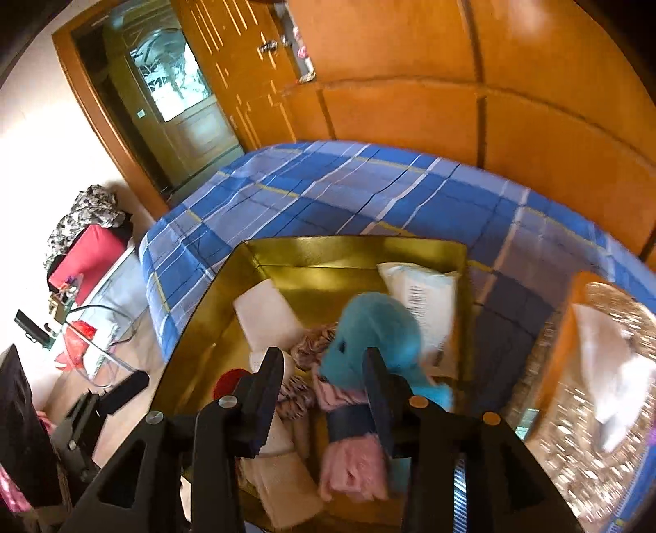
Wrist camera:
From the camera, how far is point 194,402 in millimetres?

241 millimeters

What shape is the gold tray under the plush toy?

Rectangular

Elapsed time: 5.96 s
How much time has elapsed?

5.96 seconds

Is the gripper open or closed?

The gripper is open.

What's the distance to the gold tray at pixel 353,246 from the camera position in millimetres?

267 millimeters

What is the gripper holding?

It doesn't appear to be holding anything.

